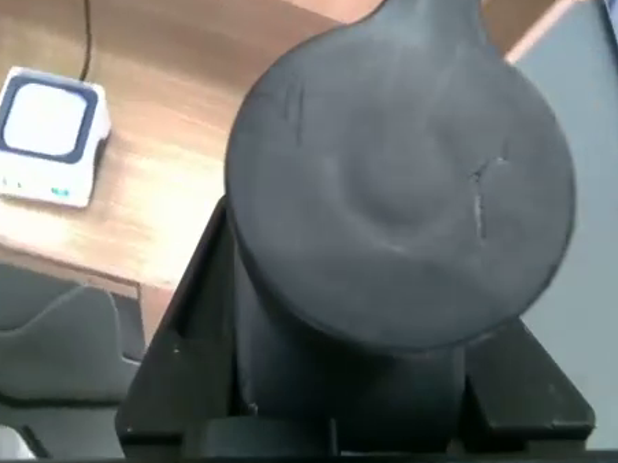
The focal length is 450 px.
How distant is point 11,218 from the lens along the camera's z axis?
420 millimetres

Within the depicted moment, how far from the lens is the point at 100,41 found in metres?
0.521

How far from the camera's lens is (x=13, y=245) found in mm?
416

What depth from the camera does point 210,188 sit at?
0.511 metres

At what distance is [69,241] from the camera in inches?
17.03

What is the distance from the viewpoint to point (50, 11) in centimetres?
51.2

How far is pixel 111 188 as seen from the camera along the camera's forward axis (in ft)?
1.531

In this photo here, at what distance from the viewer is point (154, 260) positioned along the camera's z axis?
17.97 inches

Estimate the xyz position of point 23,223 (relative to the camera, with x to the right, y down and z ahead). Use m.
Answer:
(-0.280, -0.007, 0.422)

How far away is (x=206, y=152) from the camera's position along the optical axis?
524mm

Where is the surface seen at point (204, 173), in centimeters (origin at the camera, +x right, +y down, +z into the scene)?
(-12.1, -6.8, 51.4)
